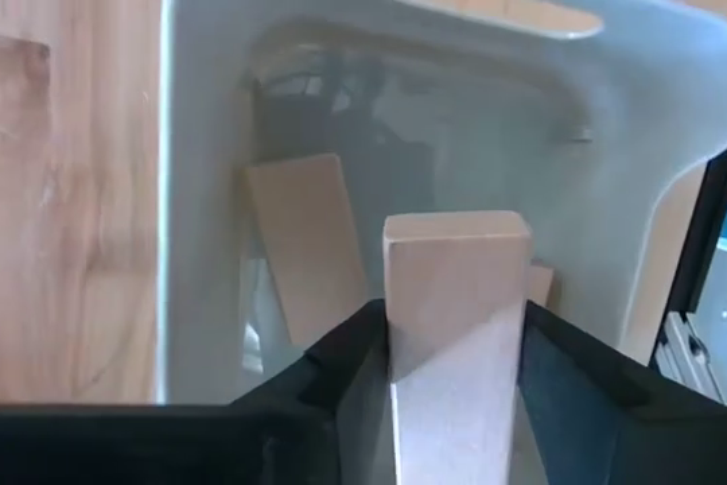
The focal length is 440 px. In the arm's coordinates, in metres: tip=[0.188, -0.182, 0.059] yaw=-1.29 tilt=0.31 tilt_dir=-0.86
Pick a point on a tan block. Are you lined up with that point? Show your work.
Tan block: pixel (457, 303)
Where the gripper would land: (456, 322)
Gap right in the picture: about -0.006 m
Gap up in the picture: about 0.011 m
Picture right, in the arm's axes = (cos(yaw), sin(yaw)) = (cos(-1.29), sin(-1.29)) = (0.277, -0.961)
Picture up, in the arm's axes = (-sin(yaw), cos(yaw)) = (0.961, 0.277)
Move = gap right * picture right + gap up * picture up = -0.006 * (0.277, -0.961) + 0.011 * (0.961, 0.277) = (0.009, 0.009) m
Goal = tip + move = (0.188, -0.182) + (0.009, 0.009) = (0.197, -0.173) m
Length of the move = sqrt(0.009^2 + 0.009^2) = 0.013 m
Lined up (within 0.02 m)? 0.013 < 0.02, so yes
